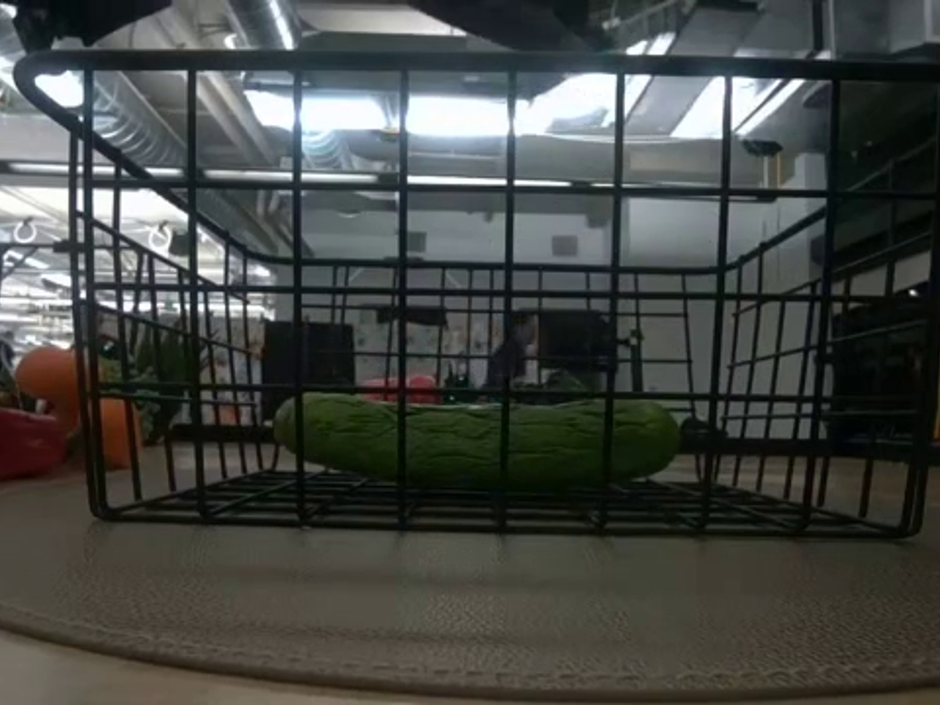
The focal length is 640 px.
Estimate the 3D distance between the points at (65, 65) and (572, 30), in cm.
40.7
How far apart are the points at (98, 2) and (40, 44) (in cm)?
5.5
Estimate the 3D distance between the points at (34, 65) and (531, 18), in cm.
39.5
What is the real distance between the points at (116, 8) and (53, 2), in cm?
6.0
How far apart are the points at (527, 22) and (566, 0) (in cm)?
3.2
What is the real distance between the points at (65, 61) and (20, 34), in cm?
3.3
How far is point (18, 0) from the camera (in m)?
0.437
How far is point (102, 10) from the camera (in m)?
0.497
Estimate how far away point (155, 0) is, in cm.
52.7
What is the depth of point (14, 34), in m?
0.504
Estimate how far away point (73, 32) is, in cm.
50.0
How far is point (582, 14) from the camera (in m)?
0.423
